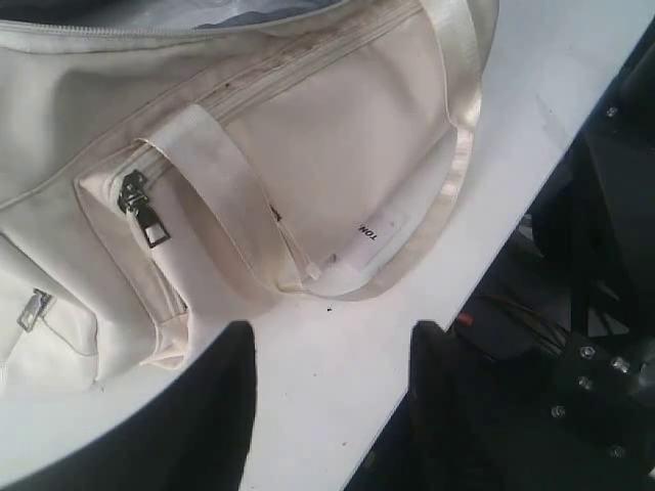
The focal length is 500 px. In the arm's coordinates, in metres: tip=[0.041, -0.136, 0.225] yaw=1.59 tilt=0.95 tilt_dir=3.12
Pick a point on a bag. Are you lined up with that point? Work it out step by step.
Bag: at (187, 169)
Going straight down, the gripper lands at: (307, 484)
Offset right in the picture: about -0.063 m
Offset up in the picture: about 0.112 m
Picture right, in the arm's axes = (cos(yaw), sin(yaw)) = (cos(1.59), sin(1.59)) = (-0.019, 1.000)
Picture up, in the arm's axes = (-sin(yaw), cos(yaw)) = (-1.000, -0.019)
Move = offset right * picture right + offset up * picture up = -0.063 * (-0.019, 1.000) + 0.112 * (-1.000, -0.019) = (-0.111, -0.065) m
Target = tip + move = (0.041, -0.136) + (-0.111, -0.065) = (-0.070, -0.201) m
Length of the move = sqrt((-0.111)^2 + (-0.065)^2) = 0.129 m
Lined up (within 0.02 m)? 0.129 >= 0.02, so no
